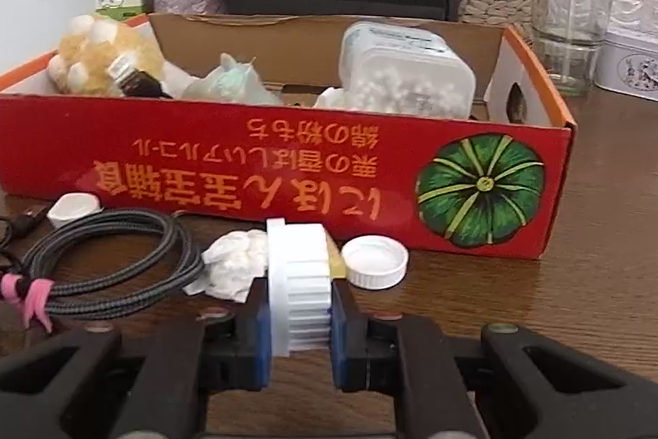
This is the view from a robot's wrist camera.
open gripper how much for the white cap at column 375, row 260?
29 mm

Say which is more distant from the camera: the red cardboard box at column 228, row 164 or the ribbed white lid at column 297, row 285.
the red cardboard box

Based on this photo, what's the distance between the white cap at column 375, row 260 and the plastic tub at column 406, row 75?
92 mm

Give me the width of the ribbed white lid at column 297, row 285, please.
14 mm

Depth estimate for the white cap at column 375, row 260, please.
233 mm

